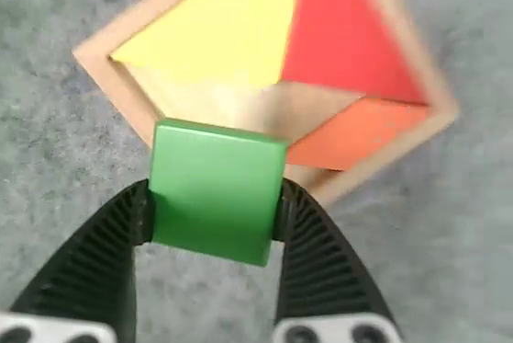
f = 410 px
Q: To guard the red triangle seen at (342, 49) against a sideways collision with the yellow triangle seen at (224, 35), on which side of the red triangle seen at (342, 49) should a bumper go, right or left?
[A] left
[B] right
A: [A] left
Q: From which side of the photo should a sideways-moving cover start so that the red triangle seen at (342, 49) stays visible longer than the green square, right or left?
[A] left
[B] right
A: [A] left
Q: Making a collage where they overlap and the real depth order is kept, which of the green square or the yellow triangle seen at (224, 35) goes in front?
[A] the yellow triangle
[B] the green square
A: [B] the green square
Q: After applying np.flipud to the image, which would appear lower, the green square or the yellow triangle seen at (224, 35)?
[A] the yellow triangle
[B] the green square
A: [A] the yellow triangle
